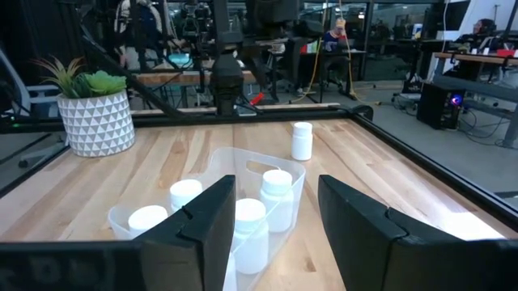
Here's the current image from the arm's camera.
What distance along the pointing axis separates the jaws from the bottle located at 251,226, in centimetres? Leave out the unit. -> 11.2
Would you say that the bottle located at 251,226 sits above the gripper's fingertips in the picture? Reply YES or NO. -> NO
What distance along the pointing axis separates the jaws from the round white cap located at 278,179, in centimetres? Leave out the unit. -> 18.7
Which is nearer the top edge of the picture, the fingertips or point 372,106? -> point 372,106
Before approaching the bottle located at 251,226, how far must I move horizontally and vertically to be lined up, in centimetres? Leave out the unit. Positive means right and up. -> -1.7, -10.4
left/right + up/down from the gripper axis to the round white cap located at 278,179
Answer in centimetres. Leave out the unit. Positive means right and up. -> 1.3, -9.3
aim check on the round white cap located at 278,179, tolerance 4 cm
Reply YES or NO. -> NO
